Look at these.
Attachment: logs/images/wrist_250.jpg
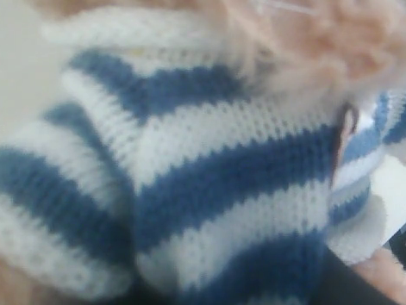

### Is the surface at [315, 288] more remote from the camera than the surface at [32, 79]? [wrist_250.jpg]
No.

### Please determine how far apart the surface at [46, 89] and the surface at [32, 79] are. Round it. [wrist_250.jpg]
approx 0.01 meters

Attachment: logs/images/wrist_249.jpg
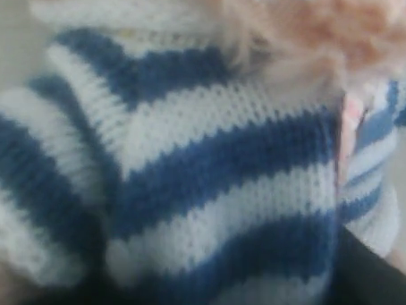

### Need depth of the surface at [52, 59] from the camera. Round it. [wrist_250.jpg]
That's 0.24 meters.

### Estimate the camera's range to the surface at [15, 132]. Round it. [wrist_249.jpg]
That's 0.09 meters.

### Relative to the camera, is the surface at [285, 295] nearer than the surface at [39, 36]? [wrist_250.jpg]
Yes.

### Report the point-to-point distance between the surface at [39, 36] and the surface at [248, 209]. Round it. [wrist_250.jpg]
Estimated: 0.19 meters.

